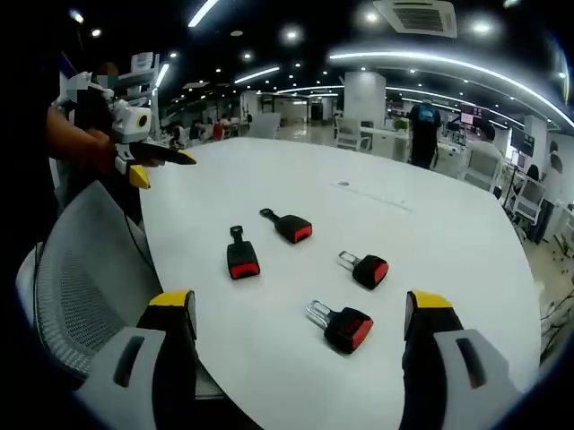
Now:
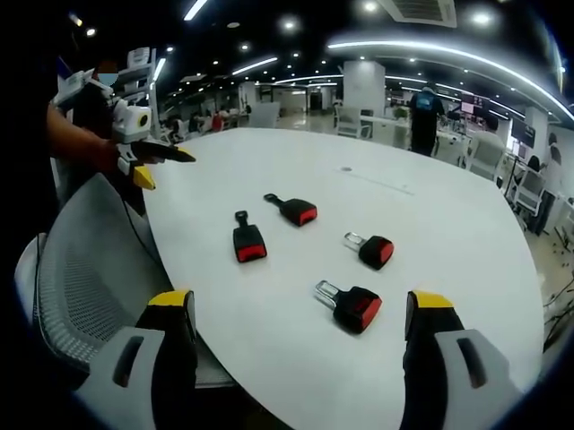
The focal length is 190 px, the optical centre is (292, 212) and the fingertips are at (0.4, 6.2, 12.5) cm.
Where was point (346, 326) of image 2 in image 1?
[337, 346]
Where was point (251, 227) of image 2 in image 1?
[245, 244]
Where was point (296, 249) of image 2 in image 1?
[290, 267]
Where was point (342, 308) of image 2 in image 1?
[333, 329]
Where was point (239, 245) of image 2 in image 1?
[232, 262]
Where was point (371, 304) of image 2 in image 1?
[362, 325]
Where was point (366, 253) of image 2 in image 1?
[360, 273]
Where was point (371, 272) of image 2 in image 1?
[365, 292]
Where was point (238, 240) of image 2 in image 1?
[232, 256]
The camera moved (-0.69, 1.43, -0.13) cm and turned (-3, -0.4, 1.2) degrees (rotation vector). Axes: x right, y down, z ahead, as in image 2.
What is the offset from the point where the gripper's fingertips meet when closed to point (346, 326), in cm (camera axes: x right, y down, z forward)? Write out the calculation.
In image 1: (337, 346)
Lens distortion: too large to triangulate
Depth ≈ 20.4 cm
Right of the camera ≈ 6.9 cm
Down from the camera ≈ 14.5 cm
From the fingertips = (right, down, depth) - fingertips = (6.9, 14.5, 20.4) - (0.4, 6.2, 12.5) = (6.5, 8.3, 7.9) cm
Between the fingers? no
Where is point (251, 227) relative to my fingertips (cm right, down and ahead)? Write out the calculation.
In image 1: (245, 244)
Lens distortion: small
Without the rotation = (245, 244) rotated by (3, 0.4, -1.2) degrees = (247, 235)
Disparity in y = 235 - 227 = 8 px, too small to triangulate
Depth ≈ 35.6 cm
Right of the camera = (x - centre x) · depth / focal length = (251 - 292) · 35.6 / 190 = -7.7 cm
Down from the camera = (y - centre y) · depth / focal length = (227 - 212) · 35.6 / 190 = 2.8 cm
From the fingertips = (right, down, depth) - fingertips = (-7.7, 2.8, 35.6) - (0.4, 6.2, 12.5) = (-8.1, -3.4, 23.1) cm
Between the fingers? no
